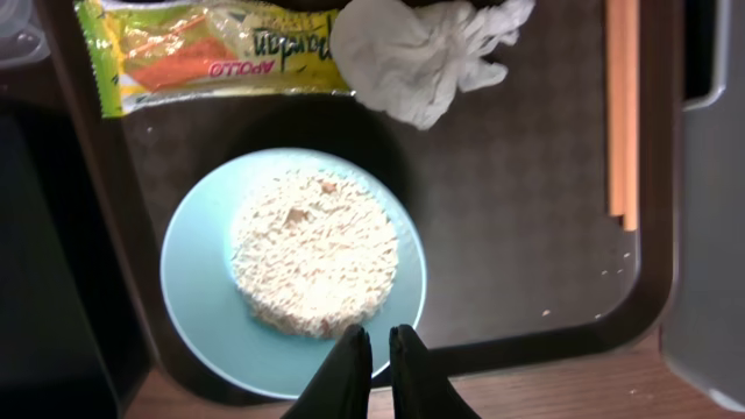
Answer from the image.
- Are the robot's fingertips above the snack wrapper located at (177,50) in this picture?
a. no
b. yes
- a. no
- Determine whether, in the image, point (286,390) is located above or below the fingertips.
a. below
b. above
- a. below
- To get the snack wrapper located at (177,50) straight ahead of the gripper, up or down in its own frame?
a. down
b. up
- b. up
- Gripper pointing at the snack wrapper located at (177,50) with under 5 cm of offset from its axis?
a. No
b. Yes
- a. No
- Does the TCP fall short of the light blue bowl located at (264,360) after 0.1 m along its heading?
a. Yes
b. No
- b. No
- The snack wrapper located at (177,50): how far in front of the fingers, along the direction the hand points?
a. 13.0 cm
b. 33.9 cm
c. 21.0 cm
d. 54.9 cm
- a. 13.0 cm
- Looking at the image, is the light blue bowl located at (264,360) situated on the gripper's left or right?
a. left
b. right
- a. left
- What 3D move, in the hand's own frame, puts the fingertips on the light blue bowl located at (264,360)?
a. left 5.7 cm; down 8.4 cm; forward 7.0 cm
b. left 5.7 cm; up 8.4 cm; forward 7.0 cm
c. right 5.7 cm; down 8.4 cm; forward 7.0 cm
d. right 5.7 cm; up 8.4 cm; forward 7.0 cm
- a. left 5.7 cm; down 8.4 cm; forward 7.0 cm
